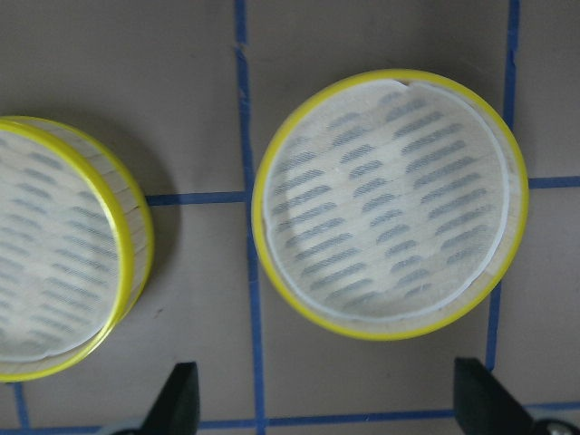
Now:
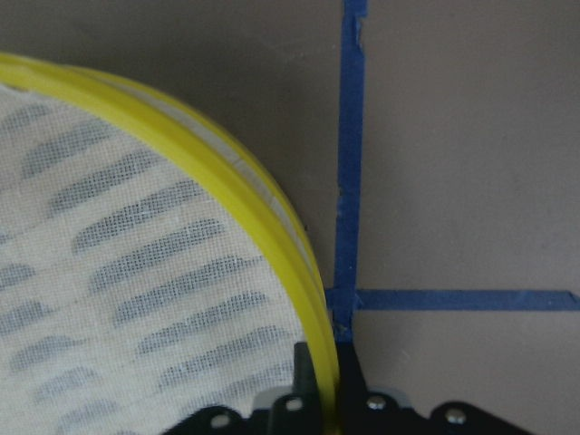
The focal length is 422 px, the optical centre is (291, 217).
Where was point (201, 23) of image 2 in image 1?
[444, 56]
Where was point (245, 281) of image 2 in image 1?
[478, 166]
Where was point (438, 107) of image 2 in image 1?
[548, 90]
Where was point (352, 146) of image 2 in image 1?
[509, 109]
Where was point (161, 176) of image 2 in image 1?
[448, 122]
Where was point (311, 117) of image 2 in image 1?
[491, 97]
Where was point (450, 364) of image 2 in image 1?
[553, 216]
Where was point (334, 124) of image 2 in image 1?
[501, 100]
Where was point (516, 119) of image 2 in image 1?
out of view
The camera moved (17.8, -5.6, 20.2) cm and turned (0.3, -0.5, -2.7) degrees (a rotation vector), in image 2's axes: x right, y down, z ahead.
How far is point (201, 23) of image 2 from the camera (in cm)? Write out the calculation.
In image 1: (444, 56)
Lens distortion: small
Without the rotation = (444, 56) rotated by (-0.3, 0.5, 2.7) degrees = (455, 65)
Parallax in x = 455 - 201 = 254 px
Pixels from centre = 455 - 291 = 164 px
Depth = (focal length * move right - pixels from centre * move ahead) / parallax = (422 * 17.8 - 164 * 20.2) / 254 = (7511.6 - 3312.8) / 254 = 4198.8 / 254 = 16.5 cm
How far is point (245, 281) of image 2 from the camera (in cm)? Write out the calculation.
In image 1: (478, 166)
Lens distortion: small
Without the rotation = (478, 166) rotated by (-0.3, 0.5, 2.7) degrees = (484, 177)
Parallax in x = 484 - 245 = 239 px
Pixels from centre = 484 - 291 = 193 px
Depth = (focal length * move right - pixels from centre * move ahead) / parallax = (422 * 17.8 - 193 * 20.2) / 239 = (7511.6 - 3898.6) / 239 = 3613 / 239 = 15.1 cm
